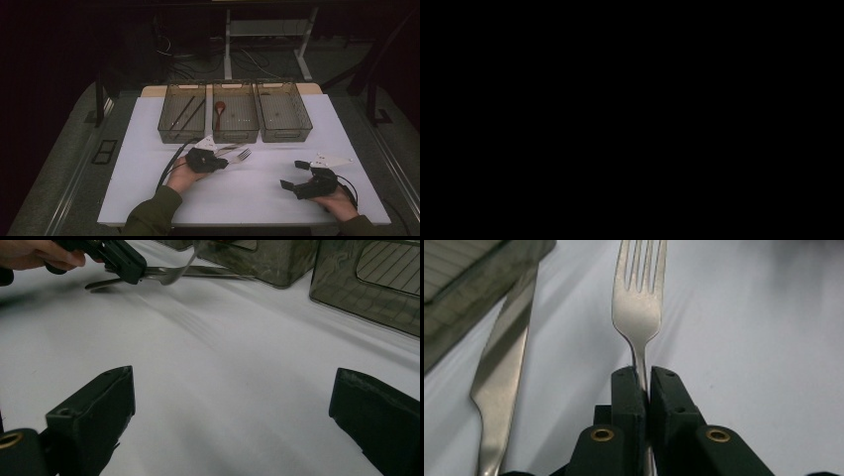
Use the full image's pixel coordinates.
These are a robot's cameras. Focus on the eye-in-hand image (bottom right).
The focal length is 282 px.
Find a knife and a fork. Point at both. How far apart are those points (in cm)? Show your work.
Knife: pixel (499, 392), depth ≈ 13.3 cm
Fork: pixel (639, 309), depth ≈ 13.0 cm
Offset in the image plane ≈ 7.7 cm
Depth offset = 13.3 - 13.0 = 0.3 cm
Total distance = √(offset in the image plane² + depth offset²) = √(7.7² + 0.3²) = 7.7 cm
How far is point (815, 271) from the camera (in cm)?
23.1
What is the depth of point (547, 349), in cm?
15.3
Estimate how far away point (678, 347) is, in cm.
16.7
